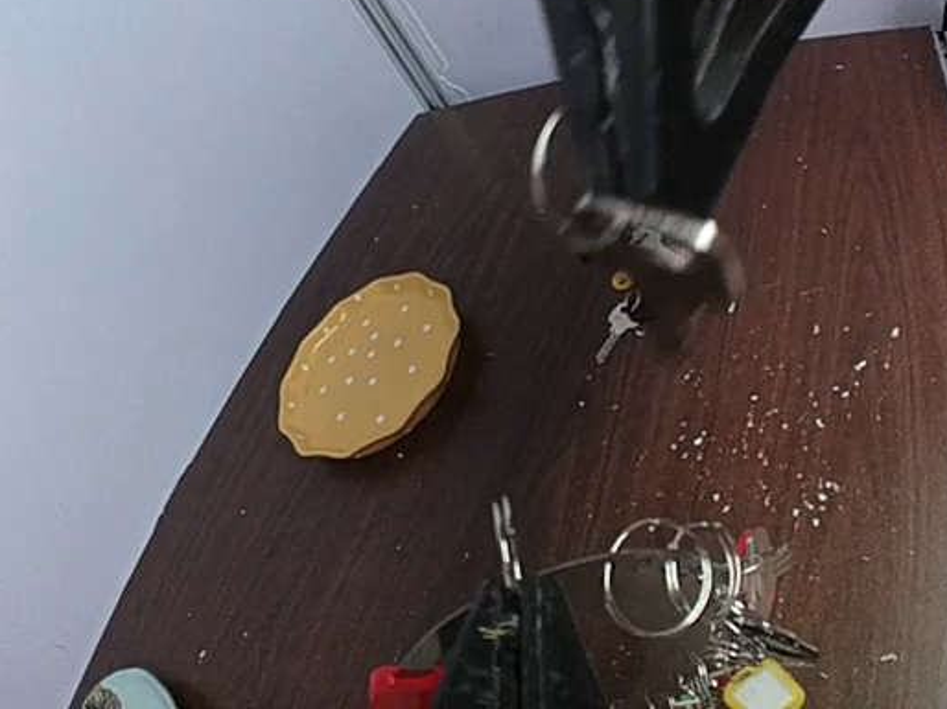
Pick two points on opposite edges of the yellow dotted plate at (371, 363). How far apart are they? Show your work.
Physical size ≈ 19.3 cm
Opposite edges: (293, 447), (450, 291)
Size in the image = sqrt((450 - 293)^2 + (447 - 291)^2) = 221 px
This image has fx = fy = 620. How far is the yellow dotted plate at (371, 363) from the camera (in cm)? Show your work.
Distance from the camera = focal length * physical size / size in the image = 620 * 19.3 / 221 = 54.1 cm
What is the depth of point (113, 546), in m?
0.509
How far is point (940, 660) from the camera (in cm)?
21.2
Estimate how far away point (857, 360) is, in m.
0.342
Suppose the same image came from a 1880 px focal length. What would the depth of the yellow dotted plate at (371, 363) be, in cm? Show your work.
Distance from the camera = focal length * physical size / size in the image = 1880 * 19.3 / 221 = 164.2 cm
